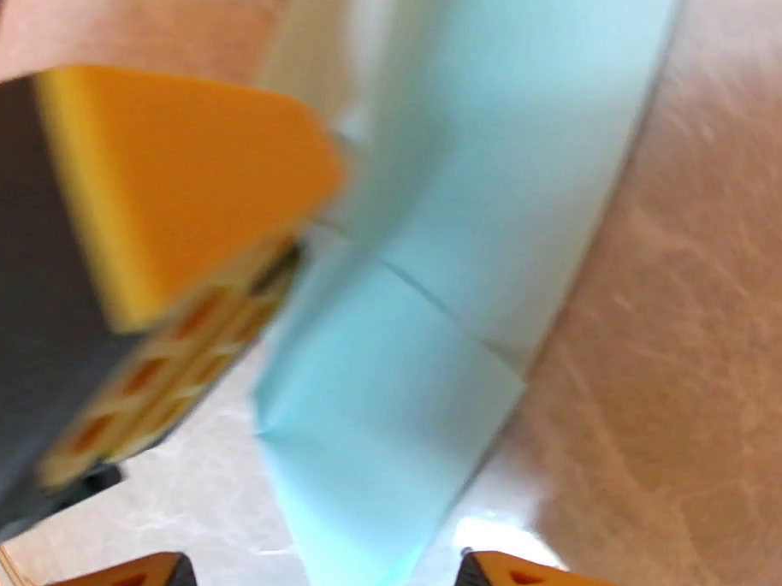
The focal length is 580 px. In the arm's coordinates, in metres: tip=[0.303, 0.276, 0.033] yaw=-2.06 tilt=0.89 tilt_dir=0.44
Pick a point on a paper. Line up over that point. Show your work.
Paper: at (479, 24)
Going straight down, the gripper lands at: (430, 505)
Offset right in the picture ≈ 0.015 m
Offset up in the picture ≈ 0.097 m
Picture right, in the arm's axes = (cos(yaw), sin(yaw)) = (cos(-2.06), sin(-2.06)) = (-0.470, -0.883)
Picture up, in the arm's axes = (-sin(yaw), cos(yaw)) = (0.883, -0.470)
Move = offset right × picture right + offset up × picture up = 0.015 × (-0.470, -0.883) + 0.097 × (0.883, -0.470) = (0.079, -0.059) m
Goal = tip + move = (0.303, 0.276) + (0.079, -0.059) = (0.382, 0.217) m
Length of the move = √(0.079² + (-0.059)²) = 0.099 m
Lined up already (within 0.02 m)? 0.099 ≥ 0.02, so no
